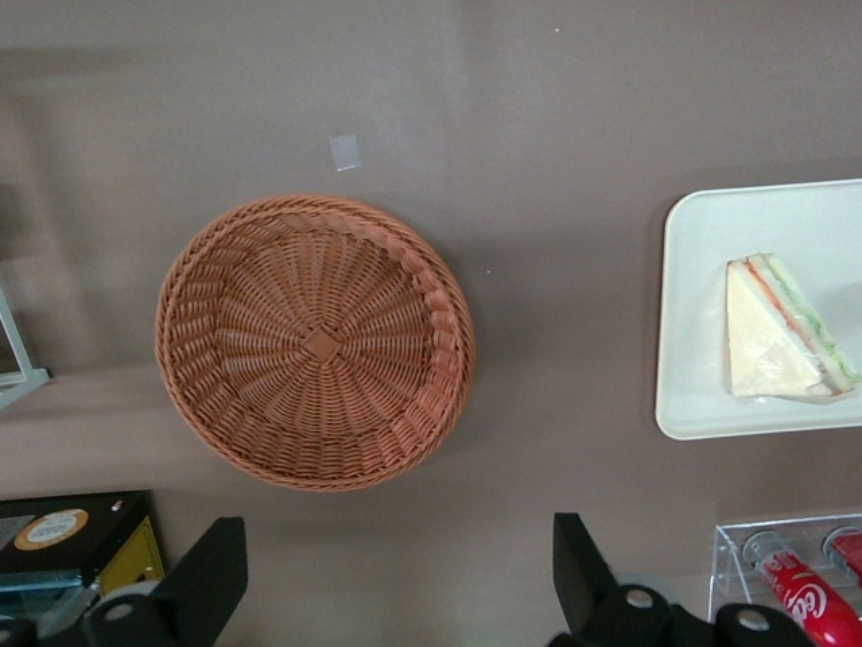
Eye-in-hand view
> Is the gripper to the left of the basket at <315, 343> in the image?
No.
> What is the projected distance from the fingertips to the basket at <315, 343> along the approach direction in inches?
14.3
